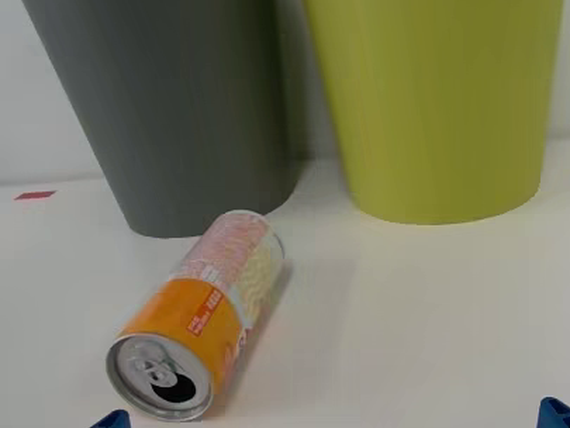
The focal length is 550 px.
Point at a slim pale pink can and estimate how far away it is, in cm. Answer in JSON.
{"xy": [201, 314], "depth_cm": 25.6}
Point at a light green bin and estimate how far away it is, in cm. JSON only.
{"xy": [438, 24], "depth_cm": 32.9}
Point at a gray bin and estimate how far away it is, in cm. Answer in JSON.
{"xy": [169, 64], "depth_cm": 37.8}
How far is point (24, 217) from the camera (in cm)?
55.2
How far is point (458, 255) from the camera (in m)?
0.36
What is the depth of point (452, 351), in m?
0.28
